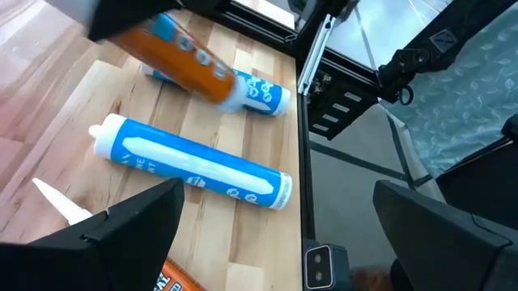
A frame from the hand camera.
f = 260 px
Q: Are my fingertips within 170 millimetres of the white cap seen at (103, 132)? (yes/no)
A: No.
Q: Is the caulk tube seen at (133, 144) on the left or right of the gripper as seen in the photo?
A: Left.
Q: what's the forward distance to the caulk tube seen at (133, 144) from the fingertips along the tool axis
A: 153 millimetres.
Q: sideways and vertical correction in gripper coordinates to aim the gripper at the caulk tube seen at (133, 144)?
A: 140 millimetres left / 32 millimetres down.
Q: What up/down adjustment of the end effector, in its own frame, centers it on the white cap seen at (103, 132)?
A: 21 millimetres down.
